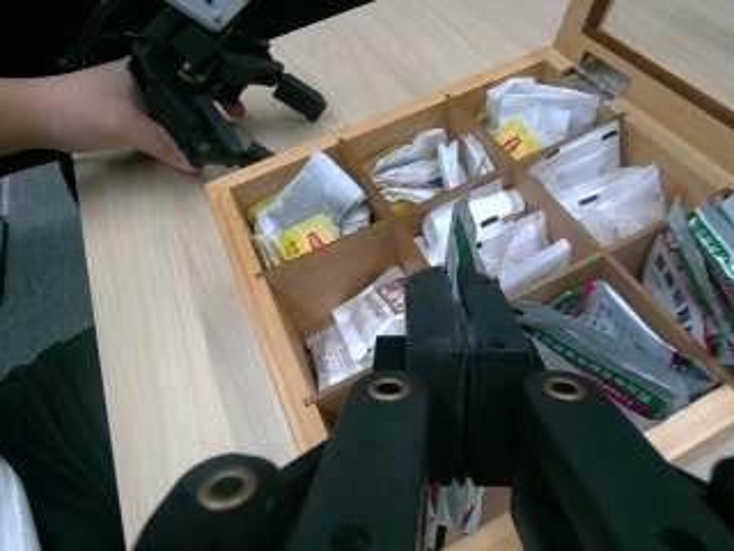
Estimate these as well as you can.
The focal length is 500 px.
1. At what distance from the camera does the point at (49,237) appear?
About 1.393 m
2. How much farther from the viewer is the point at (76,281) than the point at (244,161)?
About 0.925 m
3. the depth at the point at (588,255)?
About 0.217 m
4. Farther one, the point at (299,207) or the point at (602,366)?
The point at (299,207)
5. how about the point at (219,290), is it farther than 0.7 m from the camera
No
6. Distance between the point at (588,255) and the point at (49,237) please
About 1.515 m
